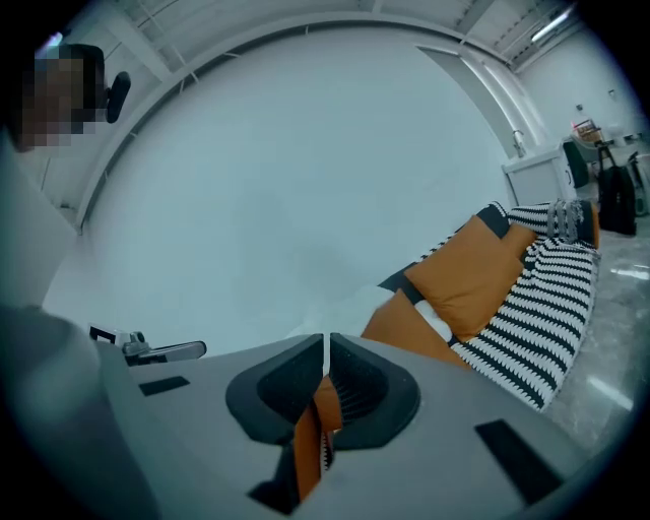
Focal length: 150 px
1. Range to the point at x=271, y=197? No need to be exact.
~66cm
2. Range to the point at x=361, y=258? No need to be exact.
~70cm
3. Range to the point at x=353, y=239? No need to be exact.
~69cm
4. Range to the point at x=213, y=185? No need to be exact.
~64cm
